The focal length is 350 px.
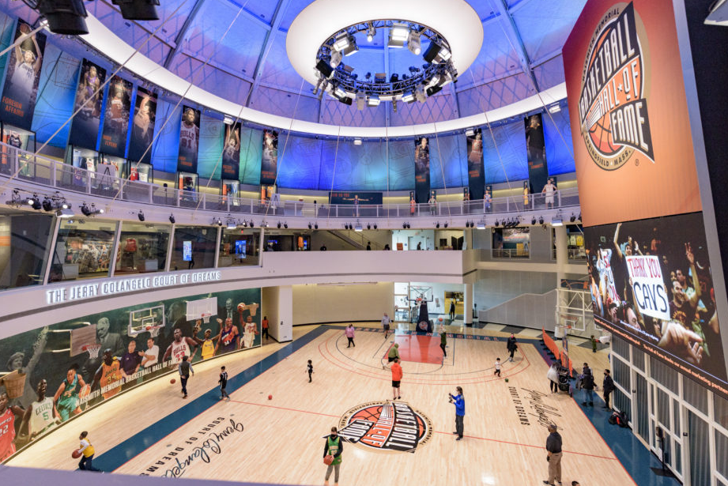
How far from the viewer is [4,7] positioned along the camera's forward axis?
42.4 feet

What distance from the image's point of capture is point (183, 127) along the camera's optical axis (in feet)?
65.5

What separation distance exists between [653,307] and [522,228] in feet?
60.4

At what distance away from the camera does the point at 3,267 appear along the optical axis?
31.2 feet

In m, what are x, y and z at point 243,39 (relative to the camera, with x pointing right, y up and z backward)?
(-7.56, 12.68, -21.19)

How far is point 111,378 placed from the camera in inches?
554

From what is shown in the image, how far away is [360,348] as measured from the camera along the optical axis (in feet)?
66.1

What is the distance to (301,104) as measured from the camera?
85.8 feet

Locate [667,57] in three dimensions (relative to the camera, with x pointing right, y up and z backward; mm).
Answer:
(5305, 3252, -5964)

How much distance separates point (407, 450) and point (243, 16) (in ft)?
76.2

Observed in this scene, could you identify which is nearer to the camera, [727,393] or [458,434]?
[727,393]

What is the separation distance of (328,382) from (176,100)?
18702mm

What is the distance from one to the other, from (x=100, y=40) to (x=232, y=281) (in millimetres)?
12247

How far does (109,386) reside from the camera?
551 inches

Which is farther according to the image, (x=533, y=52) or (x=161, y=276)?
(x=533, y=52)

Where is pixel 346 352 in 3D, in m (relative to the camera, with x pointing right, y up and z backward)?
(-0.97, -6.05, -19.28)

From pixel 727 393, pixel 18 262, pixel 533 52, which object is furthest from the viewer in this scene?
pixel 533 52

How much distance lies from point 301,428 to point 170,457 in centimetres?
380

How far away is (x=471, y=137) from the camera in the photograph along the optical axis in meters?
25.1

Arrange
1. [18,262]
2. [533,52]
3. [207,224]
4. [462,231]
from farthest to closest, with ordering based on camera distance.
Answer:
[462,231], [533,52], [207,224], [18,262]

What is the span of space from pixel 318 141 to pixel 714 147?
88.2 feet

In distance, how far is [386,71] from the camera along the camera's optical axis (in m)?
25.2

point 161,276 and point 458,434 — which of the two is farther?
point 161,276
